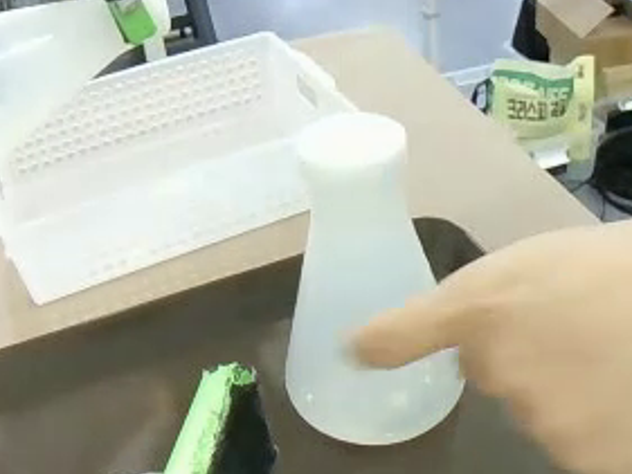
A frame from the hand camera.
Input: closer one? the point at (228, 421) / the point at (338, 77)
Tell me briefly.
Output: Going with the point at (228, 421).
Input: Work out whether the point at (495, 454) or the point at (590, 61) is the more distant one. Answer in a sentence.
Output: That's the point at (590, 61).
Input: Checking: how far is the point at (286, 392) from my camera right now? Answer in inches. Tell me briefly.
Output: 19.0 inches or so.
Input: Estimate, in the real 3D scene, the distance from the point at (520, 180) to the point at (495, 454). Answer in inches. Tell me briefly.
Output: 10.9 inches
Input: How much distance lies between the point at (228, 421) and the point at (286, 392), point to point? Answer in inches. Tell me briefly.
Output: Roughly 14.3 inches in a straight line.
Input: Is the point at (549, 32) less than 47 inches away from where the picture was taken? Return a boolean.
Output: False
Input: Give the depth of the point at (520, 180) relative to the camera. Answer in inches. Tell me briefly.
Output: Roughly 25.0 inches from the viewpoint.
